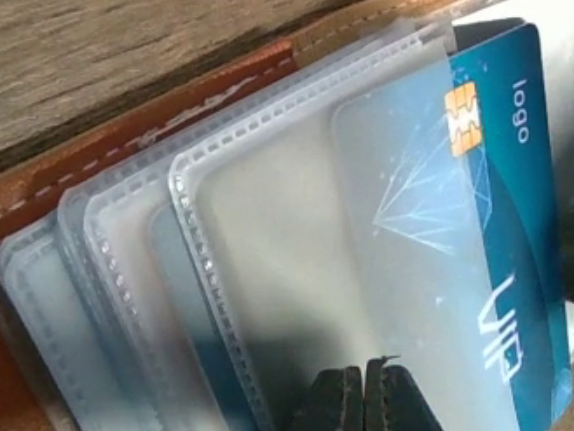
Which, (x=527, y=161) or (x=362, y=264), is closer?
(x=362, y=264)

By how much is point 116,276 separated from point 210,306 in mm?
13

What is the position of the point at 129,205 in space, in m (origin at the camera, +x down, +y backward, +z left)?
(-0.001, -0.075, 0.017)

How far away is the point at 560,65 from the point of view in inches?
5.05

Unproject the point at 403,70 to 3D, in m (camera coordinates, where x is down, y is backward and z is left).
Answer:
(-0.021, -0.097, -0.017)

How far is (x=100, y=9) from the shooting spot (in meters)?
0.080

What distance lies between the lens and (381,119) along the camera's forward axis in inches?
3.74

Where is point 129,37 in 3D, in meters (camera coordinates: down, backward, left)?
(-0.021, -0.083, 0.019)

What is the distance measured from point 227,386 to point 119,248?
0.078 feet

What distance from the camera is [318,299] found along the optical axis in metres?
0.094

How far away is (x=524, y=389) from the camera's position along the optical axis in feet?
0.436

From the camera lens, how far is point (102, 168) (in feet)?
0.257

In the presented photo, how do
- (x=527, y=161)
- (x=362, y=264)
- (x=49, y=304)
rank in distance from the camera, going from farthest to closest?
(x=527, y=161)
(x=362, y=264)
(x=49, y=304)

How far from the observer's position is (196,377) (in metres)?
0.084

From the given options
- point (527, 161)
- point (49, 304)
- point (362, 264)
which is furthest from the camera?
point (527, 161)

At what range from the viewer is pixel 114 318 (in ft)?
0.253

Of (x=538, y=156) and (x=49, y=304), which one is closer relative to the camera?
(x=49, y=304)

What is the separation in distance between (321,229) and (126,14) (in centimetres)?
3.6

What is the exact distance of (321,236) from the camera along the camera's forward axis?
92 mm

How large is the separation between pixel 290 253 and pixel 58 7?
0.040m

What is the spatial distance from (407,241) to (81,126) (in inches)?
1.96

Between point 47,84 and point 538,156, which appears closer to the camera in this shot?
point 47,84
